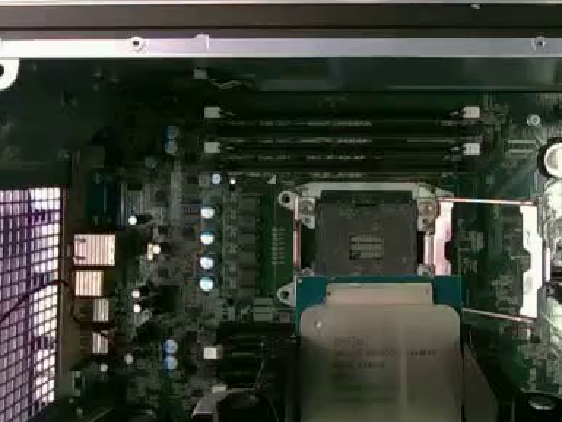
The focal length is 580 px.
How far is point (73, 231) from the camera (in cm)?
31.6
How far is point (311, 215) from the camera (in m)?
0.34
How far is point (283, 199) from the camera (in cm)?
34.0
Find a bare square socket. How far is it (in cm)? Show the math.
Position in the image: (364, 232)
Edges: (316, 233), (416, 233)
Apparent size = 416 - 316 = 100 px
Real size ~ 5.8 cm
Depth = focal length * real size / apparent size = 580 * 5.8 / 100 = 33.6 cm
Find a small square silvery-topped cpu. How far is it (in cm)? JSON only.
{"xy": [380, 374], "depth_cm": 15.1}
